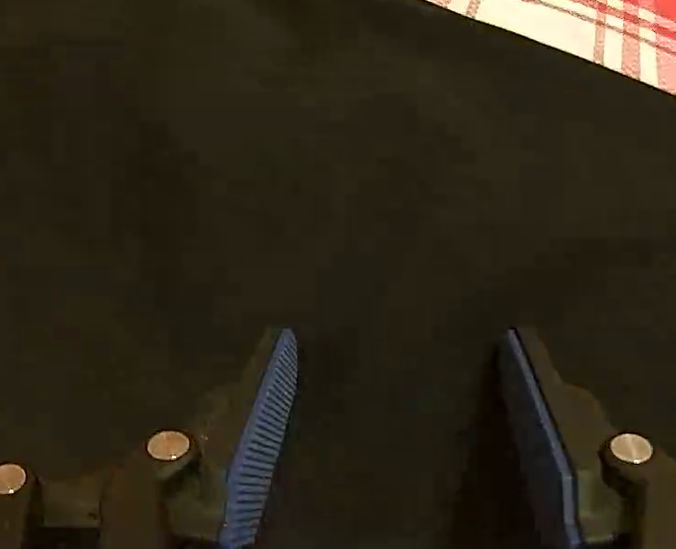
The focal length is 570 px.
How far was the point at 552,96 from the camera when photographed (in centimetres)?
14.5

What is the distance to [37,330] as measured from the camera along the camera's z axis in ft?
0.426

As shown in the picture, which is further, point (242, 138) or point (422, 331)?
point (242, 138)

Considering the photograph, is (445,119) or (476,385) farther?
(445,119)

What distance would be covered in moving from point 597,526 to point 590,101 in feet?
0.396

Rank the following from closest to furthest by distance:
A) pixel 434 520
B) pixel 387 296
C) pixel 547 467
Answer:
pixel 547 467
pixel 434 520
pixel 387 296

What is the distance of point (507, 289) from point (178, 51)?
0.118 metres

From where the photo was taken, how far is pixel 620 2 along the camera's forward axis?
19.1cm

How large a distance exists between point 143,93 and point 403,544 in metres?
0.136

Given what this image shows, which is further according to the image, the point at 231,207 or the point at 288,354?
the point at 231,207

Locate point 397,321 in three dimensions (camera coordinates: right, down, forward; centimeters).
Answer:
(1.3, 1.0, 12.4)

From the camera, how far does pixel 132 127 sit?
14.9 centimetres

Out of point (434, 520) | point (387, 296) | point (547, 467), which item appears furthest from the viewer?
point (387, 296)

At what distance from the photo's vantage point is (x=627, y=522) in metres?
0.063

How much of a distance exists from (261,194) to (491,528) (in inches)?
3.66

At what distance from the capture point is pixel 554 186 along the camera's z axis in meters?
0.131

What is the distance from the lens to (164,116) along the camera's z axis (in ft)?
0.487

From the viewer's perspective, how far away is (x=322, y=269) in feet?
0.427

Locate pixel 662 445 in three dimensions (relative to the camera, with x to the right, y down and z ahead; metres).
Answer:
(0.069, 0.040, 0.105)

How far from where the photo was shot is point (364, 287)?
0.418 feet

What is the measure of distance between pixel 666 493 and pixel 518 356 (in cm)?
4.4

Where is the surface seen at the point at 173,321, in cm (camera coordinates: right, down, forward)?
(-3.9, 1.2, 12.9)

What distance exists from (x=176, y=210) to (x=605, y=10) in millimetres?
179
